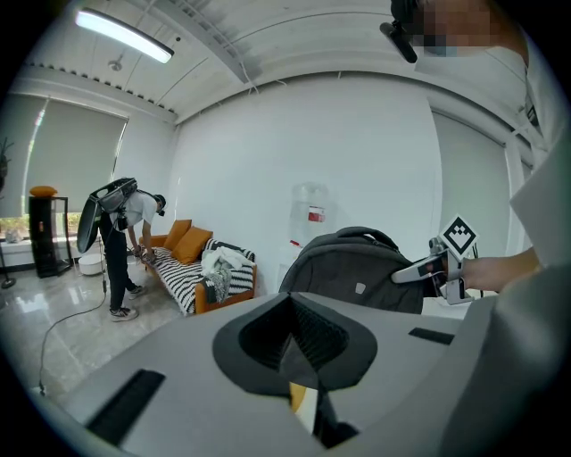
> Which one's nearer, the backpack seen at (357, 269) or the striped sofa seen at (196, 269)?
the backpack
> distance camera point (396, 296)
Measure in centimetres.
22 cm
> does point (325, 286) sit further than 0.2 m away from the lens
yes
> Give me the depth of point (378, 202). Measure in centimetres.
94 cm
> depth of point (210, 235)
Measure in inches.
61 in
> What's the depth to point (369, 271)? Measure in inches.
9 in
